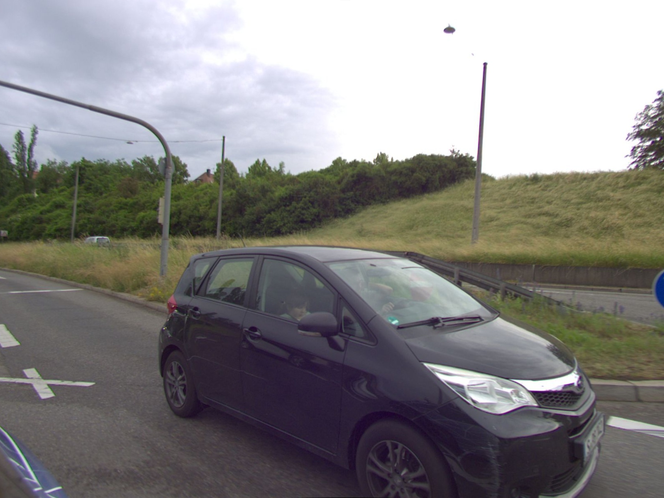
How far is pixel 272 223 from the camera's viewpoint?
39.2 m

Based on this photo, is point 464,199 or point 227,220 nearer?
point 464,199

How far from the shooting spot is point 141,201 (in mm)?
59654

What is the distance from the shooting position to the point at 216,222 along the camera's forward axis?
43.7 m

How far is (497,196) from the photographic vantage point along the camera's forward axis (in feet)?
105

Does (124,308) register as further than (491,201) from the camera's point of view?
No

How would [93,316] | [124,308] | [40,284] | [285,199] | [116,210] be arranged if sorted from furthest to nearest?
[116,210]
[285,199]
[40,284]
[124,308]
[93,316]

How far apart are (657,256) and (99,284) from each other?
22.7 meters

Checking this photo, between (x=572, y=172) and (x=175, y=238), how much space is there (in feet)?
138

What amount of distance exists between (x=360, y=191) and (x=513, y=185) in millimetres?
13607

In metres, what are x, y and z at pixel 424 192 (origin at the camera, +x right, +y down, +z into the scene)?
(9.12, -5.44, 40.41)

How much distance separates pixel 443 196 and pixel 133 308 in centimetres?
3017

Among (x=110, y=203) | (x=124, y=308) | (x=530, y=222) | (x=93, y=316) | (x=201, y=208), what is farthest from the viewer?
(x=110, y=203)

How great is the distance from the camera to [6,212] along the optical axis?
265ft

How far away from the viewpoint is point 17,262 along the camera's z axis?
27.1 meters

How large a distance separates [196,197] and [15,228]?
3656 cm

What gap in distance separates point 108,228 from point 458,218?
156 ft

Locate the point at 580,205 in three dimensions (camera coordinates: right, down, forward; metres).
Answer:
(16.31, -2.79, 26.52)

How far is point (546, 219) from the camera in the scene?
2536 centimetres

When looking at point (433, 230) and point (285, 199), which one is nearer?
point (433, 230)

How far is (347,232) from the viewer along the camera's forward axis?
109 ft

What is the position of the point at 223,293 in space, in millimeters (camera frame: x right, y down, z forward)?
(-1232, 491, 4756)

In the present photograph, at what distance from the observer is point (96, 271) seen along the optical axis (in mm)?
17650
